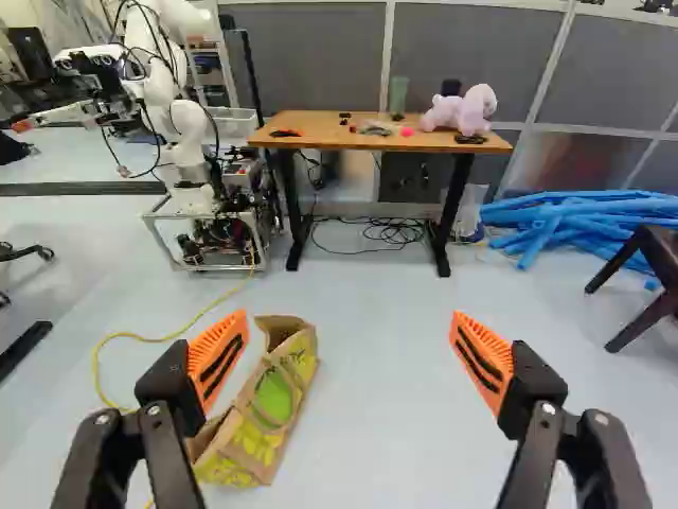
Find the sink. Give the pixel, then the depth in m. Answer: This photo doesn't show any sink.
Where in the image do you see the yellow-green bag, and how far from the camera (in m)? Answer: (270, 407), 0.8 m
Find a pink-purple plush toy. Give the pixel, then the depth in m. Answer: (461, 109), 1.0 m
Looking at this photo, is the spot at (522, 16) farther from the camera than the spot at (527, 173)? True or false? Answer: False.
Point to a wooden table. Answer: (308, 129)
What depth would a depth sensor at the camera report for the spot at (576, 292)? (Unit: m) Round it. Answer: That's 1.3 m.
